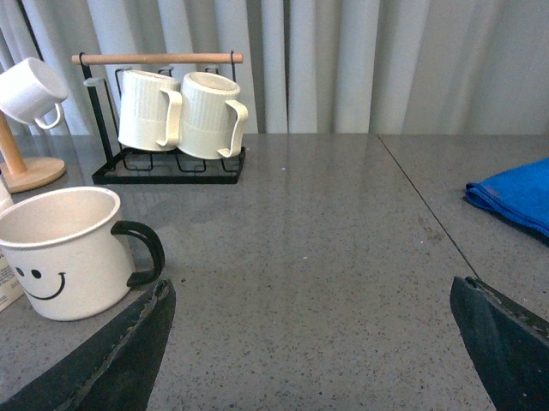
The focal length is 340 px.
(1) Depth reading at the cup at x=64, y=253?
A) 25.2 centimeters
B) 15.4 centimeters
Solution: A)
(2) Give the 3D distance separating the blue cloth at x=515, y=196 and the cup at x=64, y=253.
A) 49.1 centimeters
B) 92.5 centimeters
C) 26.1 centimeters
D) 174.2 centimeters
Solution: A)
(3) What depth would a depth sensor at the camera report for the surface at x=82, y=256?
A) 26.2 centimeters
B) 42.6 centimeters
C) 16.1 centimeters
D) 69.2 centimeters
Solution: A)
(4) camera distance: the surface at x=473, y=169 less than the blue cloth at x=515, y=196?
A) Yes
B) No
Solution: B)
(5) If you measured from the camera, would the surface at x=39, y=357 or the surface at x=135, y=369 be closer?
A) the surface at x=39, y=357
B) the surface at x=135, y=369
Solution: B)
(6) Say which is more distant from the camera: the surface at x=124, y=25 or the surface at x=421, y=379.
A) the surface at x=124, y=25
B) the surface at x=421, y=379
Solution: A)
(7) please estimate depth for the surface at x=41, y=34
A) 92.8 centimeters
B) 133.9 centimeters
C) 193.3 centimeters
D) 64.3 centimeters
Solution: D)
